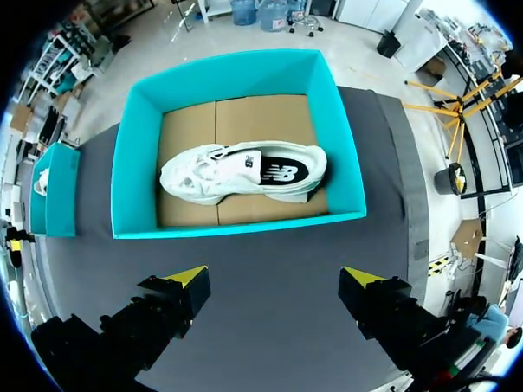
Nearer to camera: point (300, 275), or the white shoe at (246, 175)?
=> the white shoe at (246, 175)
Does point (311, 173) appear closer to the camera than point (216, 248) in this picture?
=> yes
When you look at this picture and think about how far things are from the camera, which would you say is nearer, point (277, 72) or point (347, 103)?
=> point (277, 72)
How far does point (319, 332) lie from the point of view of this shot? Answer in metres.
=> 0.305 m
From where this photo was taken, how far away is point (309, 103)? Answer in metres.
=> 0.360 m
